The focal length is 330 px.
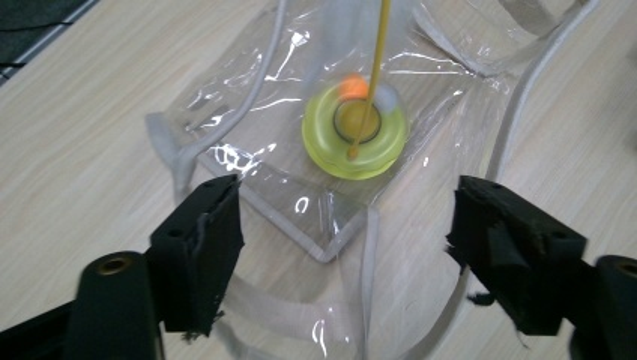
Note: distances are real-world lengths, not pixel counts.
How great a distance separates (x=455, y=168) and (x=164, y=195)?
0.897 ft

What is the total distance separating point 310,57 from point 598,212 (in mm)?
317

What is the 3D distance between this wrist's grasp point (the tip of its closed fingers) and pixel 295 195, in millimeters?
187

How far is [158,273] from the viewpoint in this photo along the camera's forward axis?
68 mm

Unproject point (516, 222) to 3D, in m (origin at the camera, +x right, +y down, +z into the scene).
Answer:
(0.046, 0.010, 0.075)

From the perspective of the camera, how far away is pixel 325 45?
0.326 metres

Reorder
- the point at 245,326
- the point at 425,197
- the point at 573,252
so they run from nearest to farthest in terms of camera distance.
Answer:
1. the point at 573,252
2. the point at 245,326
3. the point at 425,197

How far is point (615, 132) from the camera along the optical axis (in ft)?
1.072

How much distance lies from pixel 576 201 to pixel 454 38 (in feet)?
0.657

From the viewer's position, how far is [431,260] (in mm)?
297

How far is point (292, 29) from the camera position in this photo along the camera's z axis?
1.073ft

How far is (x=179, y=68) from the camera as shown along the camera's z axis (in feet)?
1.041

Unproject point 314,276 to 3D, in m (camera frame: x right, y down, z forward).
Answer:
(-0.003, 0.086, 0.290)

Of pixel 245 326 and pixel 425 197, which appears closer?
pixel 245 326

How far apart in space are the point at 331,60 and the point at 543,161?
0.755 ft

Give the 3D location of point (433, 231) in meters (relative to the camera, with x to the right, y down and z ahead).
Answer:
(0.106, 0.048, 0.301)

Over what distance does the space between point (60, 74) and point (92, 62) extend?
1.23 inches

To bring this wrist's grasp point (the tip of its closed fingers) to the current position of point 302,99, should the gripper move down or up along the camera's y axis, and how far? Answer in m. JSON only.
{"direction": "up", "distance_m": 0.085}

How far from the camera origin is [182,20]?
32.7 cm

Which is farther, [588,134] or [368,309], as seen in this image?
[588,134]

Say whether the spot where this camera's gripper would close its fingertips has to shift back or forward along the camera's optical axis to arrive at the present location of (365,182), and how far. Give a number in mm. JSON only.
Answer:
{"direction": "forward", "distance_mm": 189}

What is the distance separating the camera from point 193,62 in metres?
0.319

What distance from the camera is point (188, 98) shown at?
310 millimetres

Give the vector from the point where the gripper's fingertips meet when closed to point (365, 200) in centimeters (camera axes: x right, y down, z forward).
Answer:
(3.4, 1.1, 18.6)

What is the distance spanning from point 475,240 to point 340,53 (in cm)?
27.5

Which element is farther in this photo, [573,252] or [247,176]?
[247,176]

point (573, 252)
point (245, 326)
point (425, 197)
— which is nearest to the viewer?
point (573, 252)
